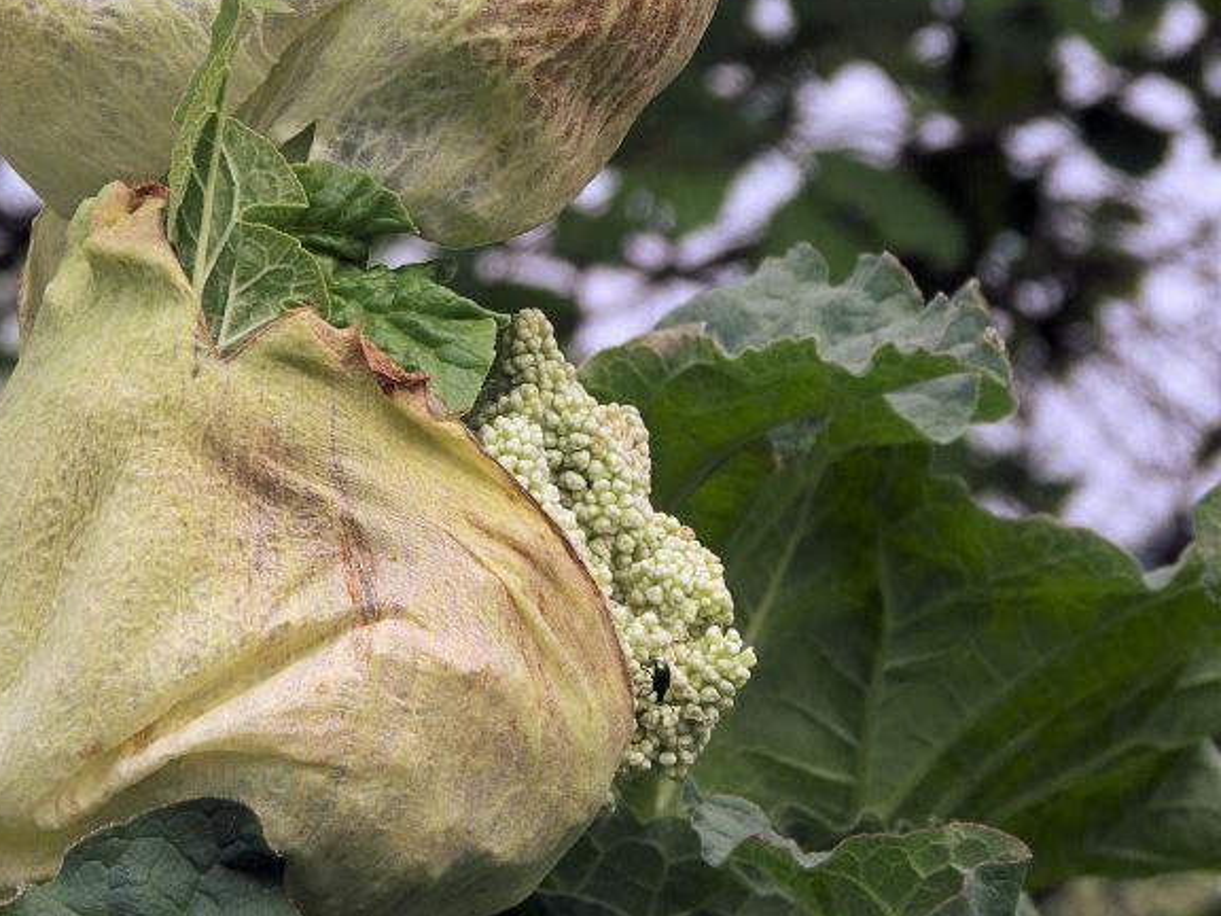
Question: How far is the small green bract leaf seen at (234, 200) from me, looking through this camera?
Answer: about 88.2 cm

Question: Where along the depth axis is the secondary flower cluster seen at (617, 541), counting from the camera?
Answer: about 93.5 cm

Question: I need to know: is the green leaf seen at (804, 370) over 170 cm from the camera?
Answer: no

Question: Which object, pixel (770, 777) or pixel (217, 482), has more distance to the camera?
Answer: pixel (770, 777)

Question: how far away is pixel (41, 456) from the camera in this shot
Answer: about 87.2 cm

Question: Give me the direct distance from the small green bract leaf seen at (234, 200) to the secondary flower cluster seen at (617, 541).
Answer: about 12.8 cm

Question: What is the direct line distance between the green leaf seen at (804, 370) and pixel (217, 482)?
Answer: about 25.9 cm

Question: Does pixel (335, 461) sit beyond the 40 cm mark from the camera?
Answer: yes

